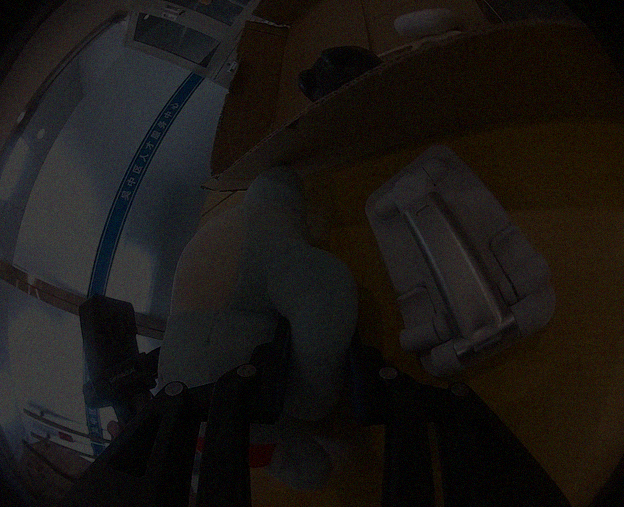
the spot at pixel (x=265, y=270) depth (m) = 0.124
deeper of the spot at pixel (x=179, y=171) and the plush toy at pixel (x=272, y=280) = spot at pixel (x=179, y=171)
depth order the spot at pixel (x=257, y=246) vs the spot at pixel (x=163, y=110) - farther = spot at pixel (x=163, y=110)
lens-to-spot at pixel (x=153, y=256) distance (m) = 1.124
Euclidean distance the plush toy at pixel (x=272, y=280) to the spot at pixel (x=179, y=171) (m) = 1.396
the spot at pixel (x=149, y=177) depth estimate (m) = 1.042
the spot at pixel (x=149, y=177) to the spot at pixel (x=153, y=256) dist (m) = 0.439
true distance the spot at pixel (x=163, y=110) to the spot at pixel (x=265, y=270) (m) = 1.537
